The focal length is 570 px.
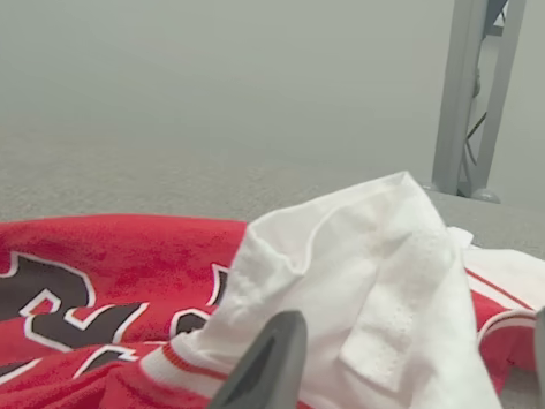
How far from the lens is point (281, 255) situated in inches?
5.77

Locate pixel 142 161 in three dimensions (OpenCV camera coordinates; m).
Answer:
(-0.086, -0.028, 0.425)

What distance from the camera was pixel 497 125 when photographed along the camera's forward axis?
2.103 feet

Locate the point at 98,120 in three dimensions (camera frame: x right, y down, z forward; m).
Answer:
(-0.222, -0.110, 0.832)

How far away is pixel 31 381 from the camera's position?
199 mm

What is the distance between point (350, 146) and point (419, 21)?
0.176 m

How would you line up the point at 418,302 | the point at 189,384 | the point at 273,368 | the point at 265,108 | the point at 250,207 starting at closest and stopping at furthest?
the point at 273,368
the point at 418,302
the point at 189,384
the point at 250,207
the point at 265,108

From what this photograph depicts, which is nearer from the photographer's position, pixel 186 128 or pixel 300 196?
pixel 300 196

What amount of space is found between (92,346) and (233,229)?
7.4 cm

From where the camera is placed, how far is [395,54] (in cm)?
64.3

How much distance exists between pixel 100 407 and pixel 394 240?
100 millimetres

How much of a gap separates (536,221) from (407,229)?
26.0cm

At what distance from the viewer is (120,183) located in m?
0.388

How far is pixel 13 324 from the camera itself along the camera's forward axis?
244 mm

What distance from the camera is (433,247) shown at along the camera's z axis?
0.143 metres

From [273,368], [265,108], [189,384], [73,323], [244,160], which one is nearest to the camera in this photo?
[273,368]

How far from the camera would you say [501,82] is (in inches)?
24.28

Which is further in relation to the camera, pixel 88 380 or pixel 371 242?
pixel 88 380

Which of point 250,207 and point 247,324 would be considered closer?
point 247,324

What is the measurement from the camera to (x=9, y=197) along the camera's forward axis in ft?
1.200

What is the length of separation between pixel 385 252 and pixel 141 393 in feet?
0.272

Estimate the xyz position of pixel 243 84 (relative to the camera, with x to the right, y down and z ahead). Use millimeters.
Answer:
(-31, -145, 731)

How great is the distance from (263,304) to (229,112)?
62.9 cm
